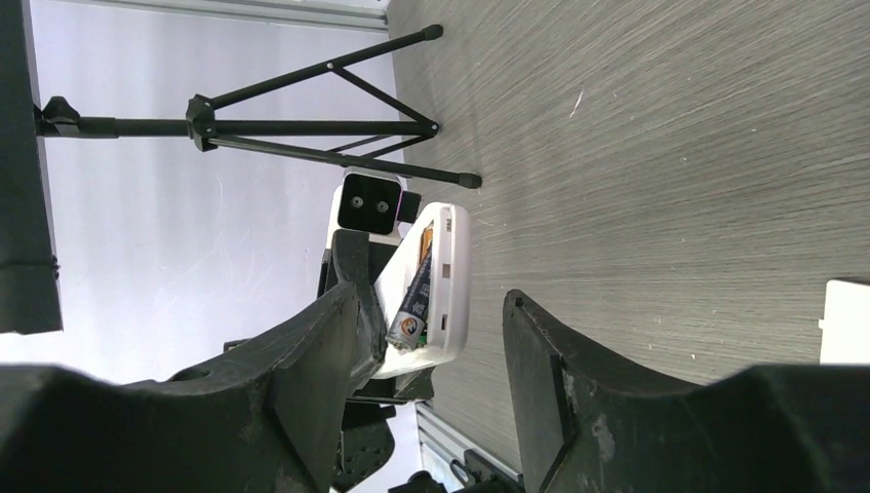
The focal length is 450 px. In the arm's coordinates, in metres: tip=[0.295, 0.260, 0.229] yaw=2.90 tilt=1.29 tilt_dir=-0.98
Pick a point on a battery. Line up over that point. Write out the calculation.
Battery: pixel (408, 323)
Spot straight below the gripper: (428, 298)
Offset right in the picture ≈ 0.006 m (measured parallel to the ground, though from here the point appears left of the landing spot)
Offset up in the picture ≈ -0.006 m
Picture right, in the arm's axes = (cos(yaw), sin(yaw)) = (cos(2.90), sin(2.90)) = (-0.971, 0.239)
Picture up, in the arm's axes = (-sin(yaw), cos(yaw)) = (-0.239, -0.971)
Move = offset right × picture right + offset up × picture up = 0.006 × (-0.971, 0.239) + (-0.006) × (-0.239, -0.971) = (-0.004, 0.007) m
Target = tip + move = (0.295, 0.260) + (-0.004, 0.007) = (0.291, 0.267) m
Distance to move = √((-0.004)² + 0.007²) = 0.008 m
Lined up before moving (within 0.02 m)? 0.008 < 0.02, so yes
